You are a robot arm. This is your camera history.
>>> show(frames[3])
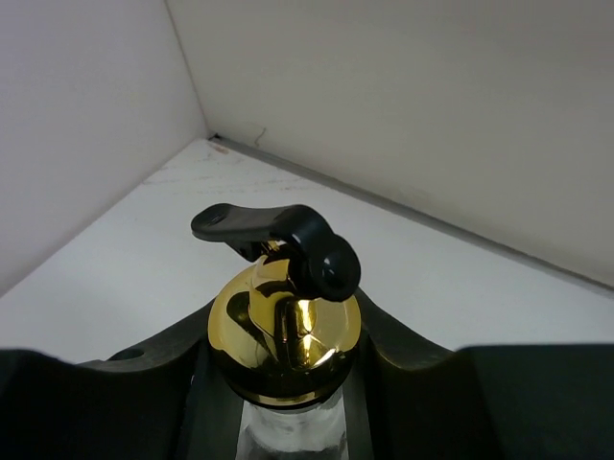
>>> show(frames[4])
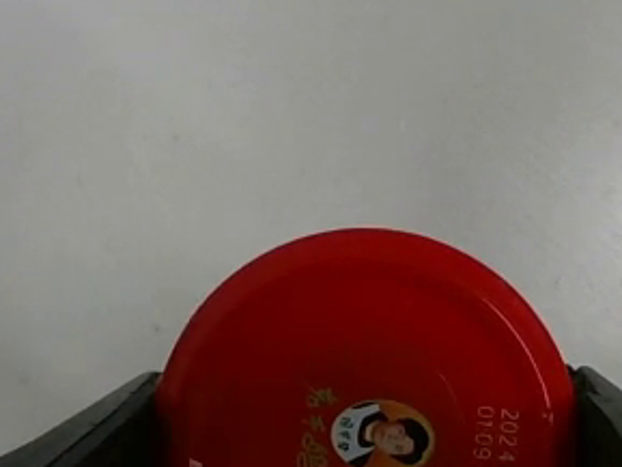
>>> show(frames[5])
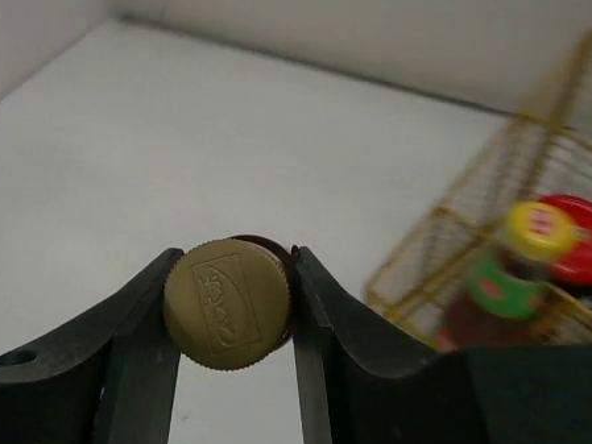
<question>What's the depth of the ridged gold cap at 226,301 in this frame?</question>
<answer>10.9 cm</answer>
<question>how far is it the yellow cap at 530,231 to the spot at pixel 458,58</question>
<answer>43.8 cm</answer>
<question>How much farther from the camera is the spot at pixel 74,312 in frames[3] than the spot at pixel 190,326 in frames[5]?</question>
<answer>31.9 cm</answer>
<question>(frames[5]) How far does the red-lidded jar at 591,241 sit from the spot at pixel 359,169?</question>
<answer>31.0 cm</answer>
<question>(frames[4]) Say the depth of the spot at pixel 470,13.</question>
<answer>32.4 cm</answer>
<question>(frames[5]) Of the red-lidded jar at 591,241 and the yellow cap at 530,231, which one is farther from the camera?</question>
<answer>The red-lidded jar</answer>
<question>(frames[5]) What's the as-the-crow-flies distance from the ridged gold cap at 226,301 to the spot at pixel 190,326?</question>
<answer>0.9 cm</answer>
